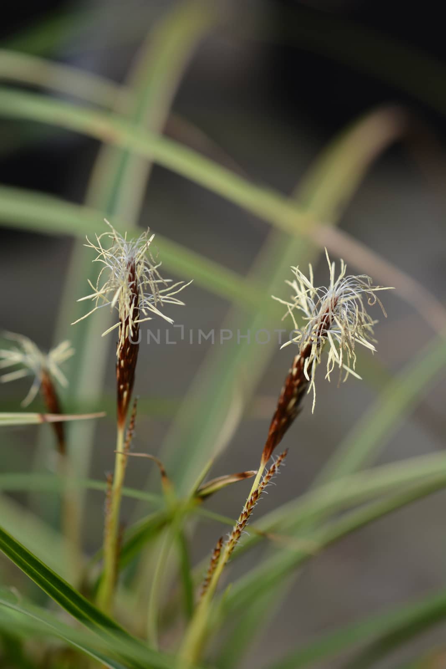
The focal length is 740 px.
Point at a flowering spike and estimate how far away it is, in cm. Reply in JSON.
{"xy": [128, 297], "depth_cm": 7.1}
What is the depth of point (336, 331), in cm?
7.3
